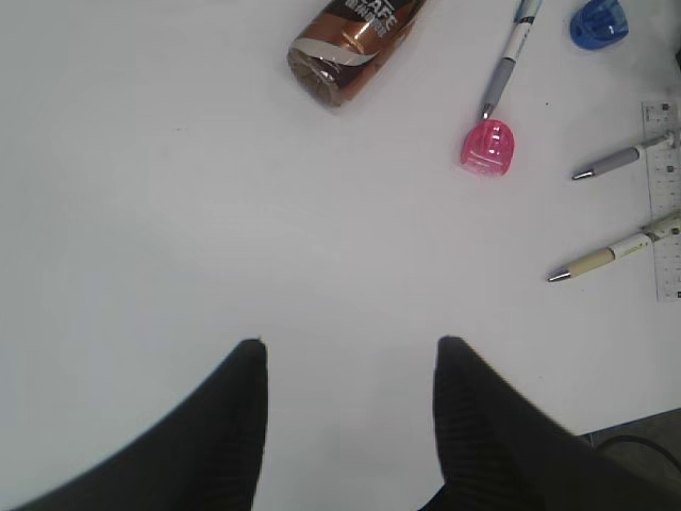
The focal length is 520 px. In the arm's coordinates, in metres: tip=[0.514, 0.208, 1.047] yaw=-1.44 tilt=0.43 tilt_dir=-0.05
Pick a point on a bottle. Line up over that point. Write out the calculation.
Bottle: at (353, 37)
Where the gripper would land: (314, 299)
Offset right in the picture ≈ 0.022 m
Offset up in the picture ≈ 0.180 m
Picture right, in the arm's axes = (cos(yaw), sin(yaw)) = (cos(-1.44), sin(-1.44)) = (0.130, -0.991)
Picture up, in the arm's axes = (-sin(yaw), cos(yaw)) = (0.991, 0.130)
Move = offset right * picture right + offset up * picture up = 0.022 * (0.130, -0.991) + 0.180 * (0.991, 0.130) = (0.181, 0.002) m
New position = tip + move = (0.514, 0.208) + (0.181, 0.002) = (0.695, 0.210) m
Length of the move = sqrt(0.181^2 + 0.002^2) = 0.181 m
Lined up already (within 0.02 m)? 0.181 >= 0.02, so no
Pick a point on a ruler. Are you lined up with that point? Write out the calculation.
Ruler: at (661, 114)
Where the gripper would land: (314, 299)
Offset right in the picture ≈ 0.280 m
Offset up in the picture ≈ 0.153 m
Picture right, in the arm's axes = (cos(yaw), sin(yaw)) = (cos(-1.44), sin(-1.44)) = (0.130, -0.991)
Picture up, in the arm's axes = (-sin(yaw), cos(yaw)) = (0.991, 0.130)
Move = offset right * picture right + offset up * picture up = 0.280 * (0.130, -0.991) + 0.153 * (0.991, 0.130) = (0.188, -0.258) m
New position = tip + move = (0.514, 0.208) + (0.188, -0.258) = (0.702, -0.050) m
Length of the move = sqrt(0.188^2 + (-0.258)^2) = 0.319 m
Lined up (within 0.02 m)? 0.319 >= 0.02, so no
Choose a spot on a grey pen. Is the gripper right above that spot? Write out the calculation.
Grey pen: at (500, 75)
Where the gripper would land: (314, 299)
Offset right in the picture ≈ 0.143 m
Offset up in the picture ≈ 0.178 m
Picture right, in the arm's axes = (cos(yaw), sin(yaw)) = (cos(-1.44), sin(-1.44)) = (0.130, -0.991)
Picture up, in the arm's axes = (-sin(yaw), cos(yaw)) = (0.991, 0.130)
Move = offset right * picture right + offset up * picture up = 0.143 * (0.130, -0.991) + 0.178 * (0.991, 0.130) = (0.195, -0.119) m
New position = tip + move = (0.514, 0.208) + (0.195, -0.119) = (0.709, 0.089) m
Length of the move = sqrt(0.195^2 + (-0.119)^2) = 0.228 m
Lined up (within 0.02 m)? 0.228 >= 0.02, so no
